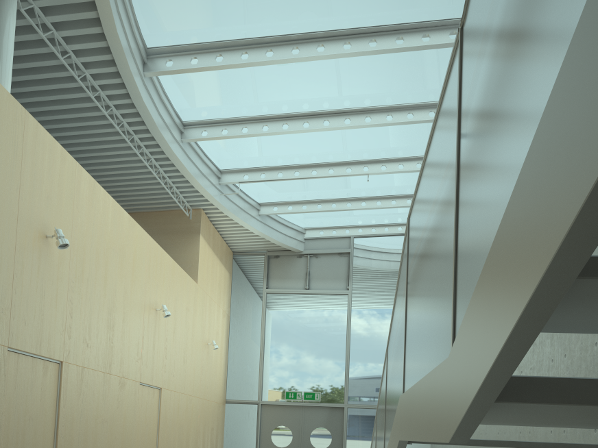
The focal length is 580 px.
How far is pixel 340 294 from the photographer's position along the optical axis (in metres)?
13.6

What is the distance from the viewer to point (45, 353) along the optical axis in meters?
5.33

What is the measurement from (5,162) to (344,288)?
31.2ft

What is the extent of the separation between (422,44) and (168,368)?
5562 mm

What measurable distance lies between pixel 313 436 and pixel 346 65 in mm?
7873

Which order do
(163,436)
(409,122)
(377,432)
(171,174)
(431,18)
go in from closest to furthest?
(377,432) < (431,18) < (163,436) < (409,122) < (171,174)

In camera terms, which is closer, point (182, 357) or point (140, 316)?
point (140, 316)

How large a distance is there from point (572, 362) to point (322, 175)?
6.66 m

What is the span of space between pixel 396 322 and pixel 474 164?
97.7 inches

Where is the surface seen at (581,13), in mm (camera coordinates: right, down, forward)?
(357, -253, 854)

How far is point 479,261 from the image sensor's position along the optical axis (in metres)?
1.42

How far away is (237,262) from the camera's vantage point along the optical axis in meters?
14.1

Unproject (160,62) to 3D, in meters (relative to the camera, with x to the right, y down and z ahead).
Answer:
(-1.67, -1.84, 7.81)

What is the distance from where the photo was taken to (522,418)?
7.16ft

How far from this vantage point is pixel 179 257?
11.1 metres

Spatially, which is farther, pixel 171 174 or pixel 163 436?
pixel 171 174

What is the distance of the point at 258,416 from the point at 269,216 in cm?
444

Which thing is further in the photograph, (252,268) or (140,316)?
(252,268)

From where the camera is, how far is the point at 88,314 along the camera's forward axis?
248 inches

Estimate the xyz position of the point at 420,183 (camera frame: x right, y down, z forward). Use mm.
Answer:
(567, -172, 2903)

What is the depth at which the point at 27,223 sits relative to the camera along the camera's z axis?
17.4 ft

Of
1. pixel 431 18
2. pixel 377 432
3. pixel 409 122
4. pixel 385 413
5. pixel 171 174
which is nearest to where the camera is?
pixel 385 413

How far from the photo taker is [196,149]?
998cm
